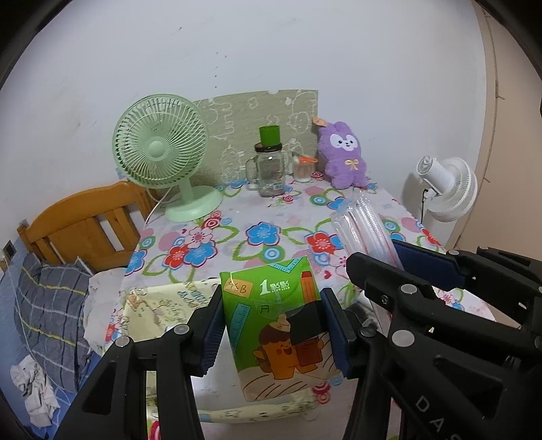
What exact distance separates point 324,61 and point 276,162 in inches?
14.83

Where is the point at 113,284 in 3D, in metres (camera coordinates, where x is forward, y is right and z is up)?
(0.448, -0.446, -0.135)

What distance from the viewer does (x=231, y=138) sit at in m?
0.570

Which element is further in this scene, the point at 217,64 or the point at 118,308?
the point at 217,64

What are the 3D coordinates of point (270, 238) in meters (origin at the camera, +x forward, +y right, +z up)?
(0.425, -0.005, -0.005)

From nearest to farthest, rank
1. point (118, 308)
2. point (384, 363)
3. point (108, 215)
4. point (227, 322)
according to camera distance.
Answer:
1. point (384, 363)
2. point (227, 322)
3. point (118, 308)
4. point (108, 215)

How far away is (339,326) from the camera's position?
7.9cm

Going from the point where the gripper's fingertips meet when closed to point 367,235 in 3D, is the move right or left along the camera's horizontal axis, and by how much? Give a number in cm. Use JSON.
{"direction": "right", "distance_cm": 5.2}

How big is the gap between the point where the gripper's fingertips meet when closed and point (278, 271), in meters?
0.025

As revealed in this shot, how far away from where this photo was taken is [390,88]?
0.510 metres

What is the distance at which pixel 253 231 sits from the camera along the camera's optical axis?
0.448m

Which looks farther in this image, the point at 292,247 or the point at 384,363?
the point at 292,247

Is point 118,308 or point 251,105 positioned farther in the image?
point 251,105

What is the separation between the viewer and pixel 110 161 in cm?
49.8

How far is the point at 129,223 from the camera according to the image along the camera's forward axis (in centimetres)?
62.9

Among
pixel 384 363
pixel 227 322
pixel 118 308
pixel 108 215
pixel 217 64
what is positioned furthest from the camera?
pixel 108 215

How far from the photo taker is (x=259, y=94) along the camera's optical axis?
19.63 inches

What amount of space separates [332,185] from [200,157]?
0.376m

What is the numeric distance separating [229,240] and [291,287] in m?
0.340

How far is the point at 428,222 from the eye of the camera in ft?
3.226

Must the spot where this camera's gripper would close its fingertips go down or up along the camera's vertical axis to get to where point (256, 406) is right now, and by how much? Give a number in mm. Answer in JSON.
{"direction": "down", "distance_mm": 103}

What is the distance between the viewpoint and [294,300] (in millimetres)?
103

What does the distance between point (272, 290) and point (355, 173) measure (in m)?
0.544

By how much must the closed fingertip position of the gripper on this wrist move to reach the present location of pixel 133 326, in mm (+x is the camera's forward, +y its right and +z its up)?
(60, -165, -73)

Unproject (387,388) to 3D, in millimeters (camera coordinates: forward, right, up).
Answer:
(40, 32, -42)

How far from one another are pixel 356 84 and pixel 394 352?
738 mm

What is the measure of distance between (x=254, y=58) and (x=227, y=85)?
113mm
